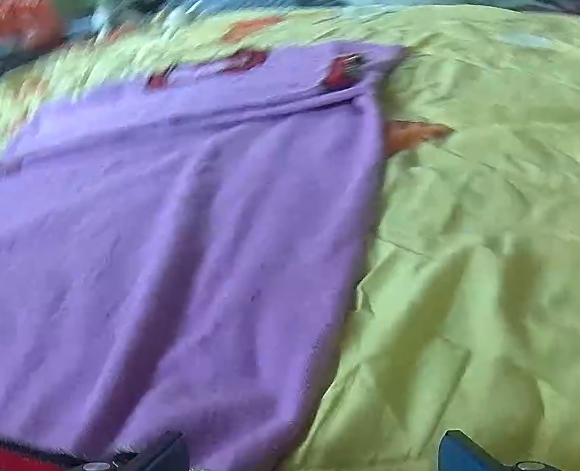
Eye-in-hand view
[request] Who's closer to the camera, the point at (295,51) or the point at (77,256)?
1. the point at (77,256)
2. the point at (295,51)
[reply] 1.
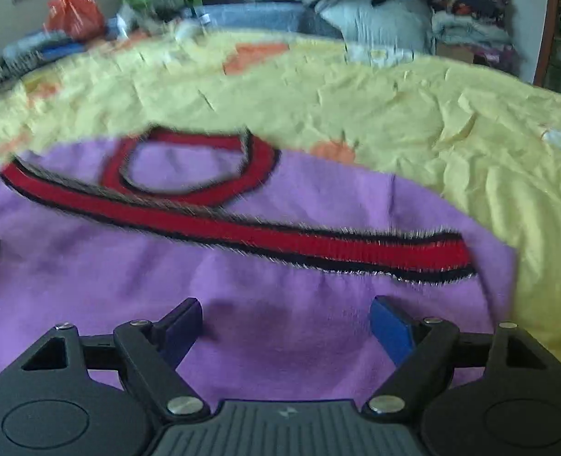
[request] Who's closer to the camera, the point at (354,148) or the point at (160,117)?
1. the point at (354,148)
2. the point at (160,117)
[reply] 1.
